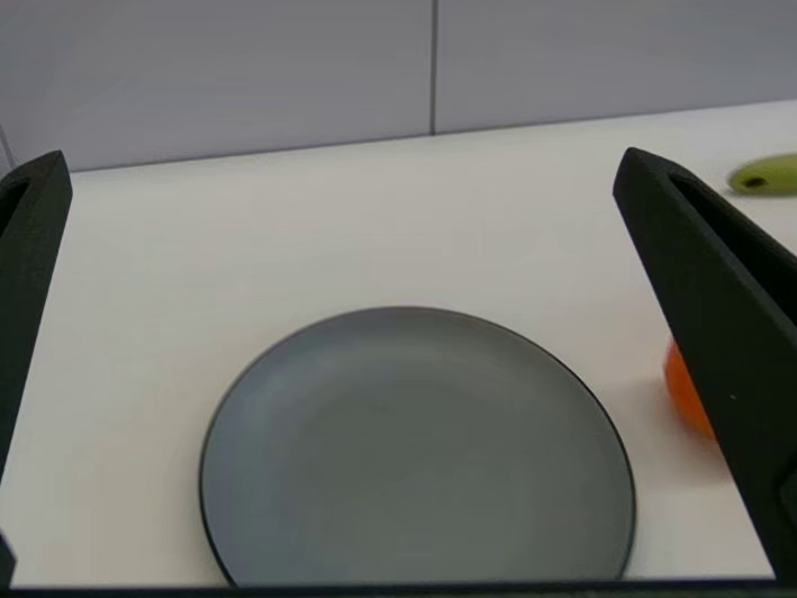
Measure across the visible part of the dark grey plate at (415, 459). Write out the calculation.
Actual span ≈ 22.3 cm
Edges: (204, 448), (620, 442)
Span in the image = √((620 - 204)² + (448 - 442)²) = 416 px
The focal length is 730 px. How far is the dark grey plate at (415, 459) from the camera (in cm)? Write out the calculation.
Distance from the camera = focal length · actual span / span in the image = 730 · 22.3 / 416 = 39.1 cm
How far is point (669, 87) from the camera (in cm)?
68.0
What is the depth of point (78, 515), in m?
0.398
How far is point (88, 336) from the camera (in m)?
0.514
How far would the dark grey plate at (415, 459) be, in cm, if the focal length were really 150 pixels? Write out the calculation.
Distance from the camera = focal length · actual span / span in the image = 150 · 22.3 / 416 = 8.0 cm
